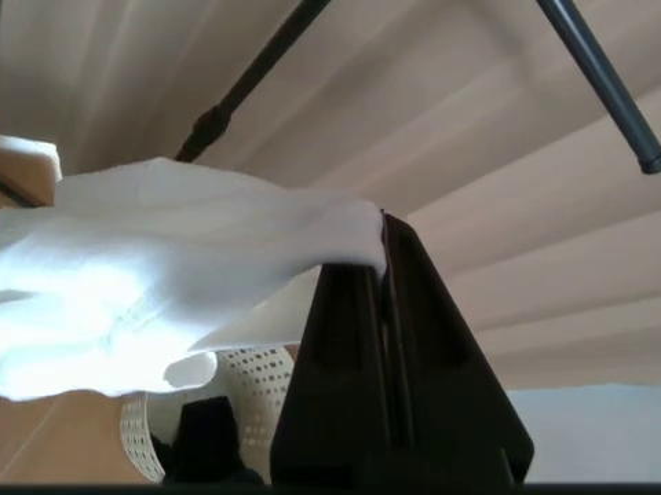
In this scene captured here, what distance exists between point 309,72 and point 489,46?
0.968ft

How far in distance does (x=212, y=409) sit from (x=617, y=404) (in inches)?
37.84

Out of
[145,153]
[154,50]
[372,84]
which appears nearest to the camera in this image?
[372,84]

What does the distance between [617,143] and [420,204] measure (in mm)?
328

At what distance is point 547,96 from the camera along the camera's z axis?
23.59 inches

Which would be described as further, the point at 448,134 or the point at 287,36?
the point at 448,134

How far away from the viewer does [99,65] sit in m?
0.878

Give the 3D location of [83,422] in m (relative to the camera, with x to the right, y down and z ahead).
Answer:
(-0.604, 0.429, 1.103)

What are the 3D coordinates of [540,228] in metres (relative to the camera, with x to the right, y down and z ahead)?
(0.363, -0.032, 0.772)

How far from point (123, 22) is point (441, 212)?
2.098 ft

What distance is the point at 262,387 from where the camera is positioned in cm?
124.2

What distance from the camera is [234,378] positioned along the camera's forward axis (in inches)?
51.27

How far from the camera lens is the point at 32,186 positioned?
1187 mm

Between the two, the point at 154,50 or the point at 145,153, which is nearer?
the point at 154,50

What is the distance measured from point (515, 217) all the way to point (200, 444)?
794 millimetres

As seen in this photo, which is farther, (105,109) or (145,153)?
(145,153)

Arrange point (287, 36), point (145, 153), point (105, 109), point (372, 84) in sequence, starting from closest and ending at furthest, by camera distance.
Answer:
1. point (287, 36)
2. point (372, 84)
3. point (105, 109)
4. point (145, 153)

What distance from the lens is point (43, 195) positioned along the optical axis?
1.192 metres

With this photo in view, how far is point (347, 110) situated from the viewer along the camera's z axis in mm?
761

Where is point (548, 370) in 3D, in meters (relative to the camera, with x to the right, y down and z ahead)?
(0.532, 0.301, 1.086)

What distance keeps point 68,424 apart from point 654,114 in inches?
51.30

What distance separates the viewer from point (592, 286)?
2.730 ft

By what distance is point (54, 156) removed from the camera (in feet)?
4.072
